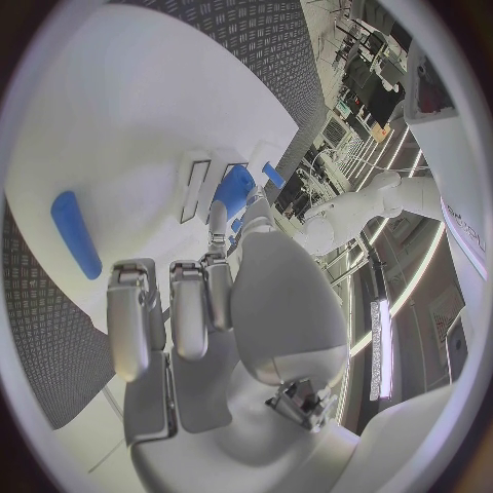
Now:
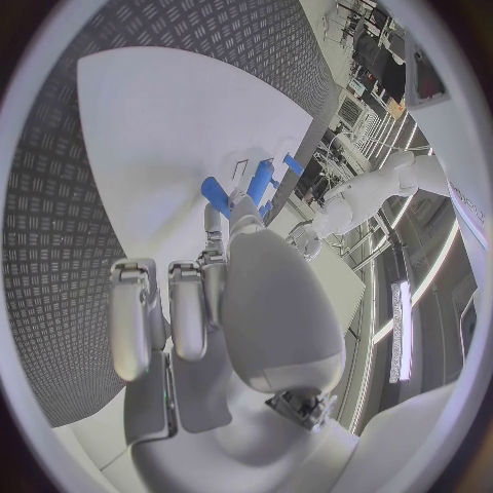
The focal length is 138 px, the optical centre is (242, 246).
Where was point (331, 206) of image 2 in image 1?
[312, 226]
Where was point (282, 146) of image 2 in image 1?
[262, 152]
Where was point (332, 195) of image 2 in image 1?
[313, 214]
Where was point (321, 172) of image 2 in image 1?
[303, 187]
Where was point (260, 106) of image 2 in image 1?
[234, 93]
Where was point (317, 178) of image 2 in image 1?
[298, 193]
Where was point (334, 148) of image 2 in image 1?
[317, 165]
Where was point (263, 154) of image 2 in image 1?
[235, 157]
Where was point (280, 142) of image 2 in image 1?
[260, 147]
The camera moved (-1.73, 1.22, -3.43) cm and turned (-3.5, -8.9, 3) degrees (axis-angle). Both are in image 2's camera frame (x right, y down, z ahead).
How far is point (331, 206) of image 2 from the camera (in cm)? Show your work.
Same point in image 1: (312, 226)
Lens distortion: too large to triangulate
Depth ≈ 34.1 cm
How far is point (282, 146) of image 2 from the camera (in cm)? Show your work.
Same point in image 1: (262, 152)
Lens distortion: too large to triangulate
Depth ≈ 21.9 cm
